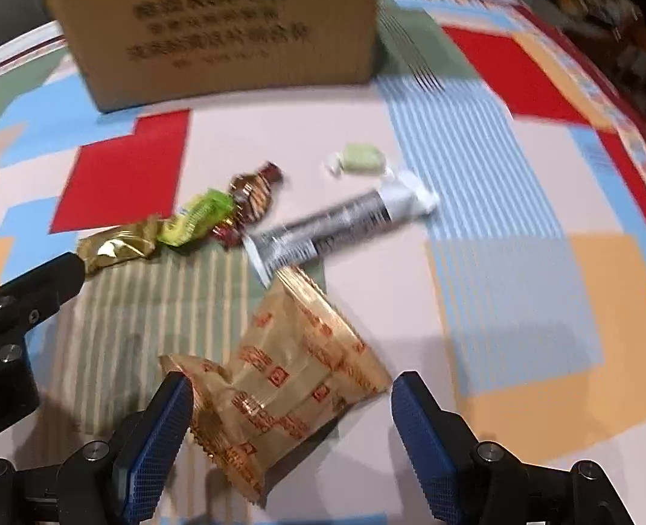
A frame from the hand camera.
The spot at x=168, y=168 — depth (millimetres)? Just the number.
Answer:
224
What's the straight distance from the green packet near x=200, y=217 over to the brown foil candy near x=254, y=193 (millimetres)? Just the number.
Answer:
32
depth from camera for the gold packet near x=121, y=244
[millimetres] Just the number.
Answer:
186
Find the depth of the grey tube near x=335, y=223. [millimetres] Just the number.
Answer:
183
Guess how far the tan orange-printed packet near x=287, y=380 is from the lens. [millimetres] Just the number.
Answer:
126
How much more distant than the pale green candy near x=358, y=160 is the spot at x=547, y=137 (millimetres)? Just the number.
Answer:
34
